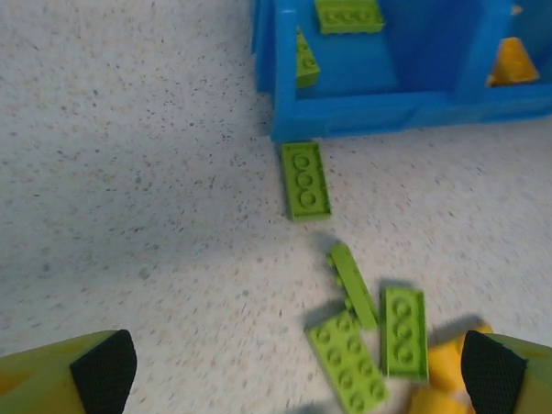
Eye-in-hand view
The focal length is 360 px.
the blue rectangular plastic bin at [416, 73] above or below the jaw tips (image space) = above
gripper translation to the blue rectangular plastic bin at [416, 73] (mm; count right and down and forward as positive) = [102, -45, 271]
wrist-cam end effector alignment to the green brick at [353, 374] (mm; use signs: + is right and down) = [37, 127]
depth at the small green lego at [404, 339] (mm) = 260
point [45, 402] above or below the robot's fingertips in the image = below
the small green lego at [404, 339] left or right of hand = right
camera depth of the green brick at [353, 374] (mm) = 238
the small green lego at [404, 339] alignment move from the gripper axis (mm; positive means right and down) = [78, 123]
